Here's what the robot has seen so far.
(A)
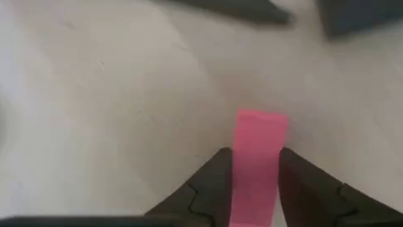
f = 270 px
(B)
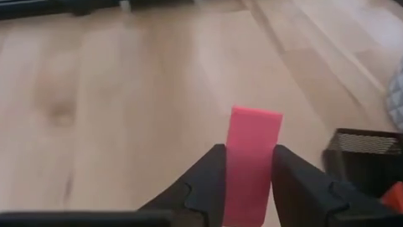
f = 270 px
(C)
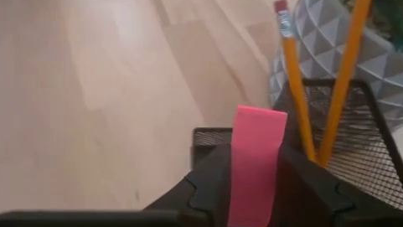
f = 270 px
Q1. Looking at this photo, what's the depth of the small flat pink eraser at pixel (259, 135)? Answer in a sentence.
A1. I'd say 4 inches.

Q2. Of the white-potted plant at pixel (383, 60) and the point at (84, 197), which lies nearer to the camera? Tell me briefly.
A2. Going with the white-potted plant at pixel (383, 60).

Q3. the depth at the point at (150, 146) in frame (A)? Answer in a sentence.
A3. That's 5 inches.

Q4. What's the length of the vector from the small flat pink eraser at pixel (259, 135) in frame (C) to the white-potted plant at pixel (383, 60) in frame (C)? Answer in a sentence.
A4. It's about 4 inches.

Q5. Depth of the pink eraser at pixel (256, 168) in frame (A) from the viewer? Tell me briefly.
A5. 4 inches, roughly.

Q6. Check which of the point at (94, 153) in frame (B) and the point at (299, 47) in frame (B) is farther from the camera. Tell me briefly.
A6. Looks like the point at (299, 47) in frame (B).

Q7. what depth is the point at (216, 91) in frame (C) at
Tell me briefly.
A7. 11 inches, roughly.

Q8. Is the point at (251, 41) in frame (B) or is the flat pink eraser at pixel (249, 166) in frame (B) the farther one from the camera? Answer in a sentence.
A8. The point at (251, 41) in frame (B) is the farther one.

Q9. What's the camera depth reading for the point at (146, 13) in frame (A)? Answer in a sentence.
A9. It's 4 inches away.

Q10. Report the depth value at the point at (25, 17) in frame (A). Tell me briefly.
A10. Approximately 5 inches.

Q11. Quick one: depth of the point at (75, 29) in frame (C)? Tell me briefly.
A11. Roughly 12 inches.

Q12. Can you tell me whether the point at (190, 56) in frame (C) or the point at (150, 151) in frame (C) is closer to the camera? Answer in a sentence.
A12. That's the point at (150, 151) in frame (C).

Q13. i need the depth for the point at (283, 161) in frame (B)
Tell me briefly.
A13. 3 inches or so.

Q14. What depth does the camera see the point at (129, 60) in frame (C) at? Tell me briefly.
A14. About 11 inches.

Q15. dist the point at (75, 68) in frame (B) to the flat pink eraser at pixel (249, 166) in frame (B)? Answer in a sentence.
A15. That's roughly 11 inches.

